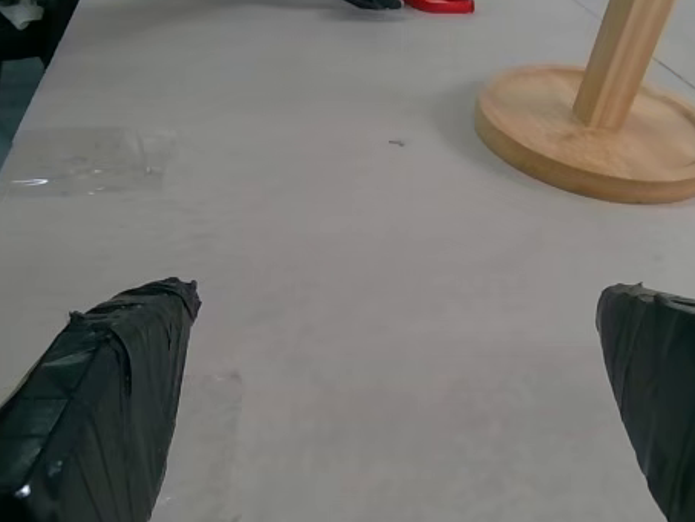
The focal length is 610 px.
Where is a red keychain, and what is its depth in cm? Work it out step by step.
Pixel: (429, 0)
Opposite edges: (404, 0), (473, 2)
Span in the image = sqrt((473 - 404)^2 + (2 - 0)^2) = 69 px
Actual span ≈ 5.2 cm
Depth = focal length * actual span / span in the image = 610 * 5.2 / 69 = 46.0 cm
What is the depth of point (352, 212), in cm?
25.5
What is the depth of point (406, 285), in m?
0.221
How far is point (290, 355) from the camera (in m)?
0.195
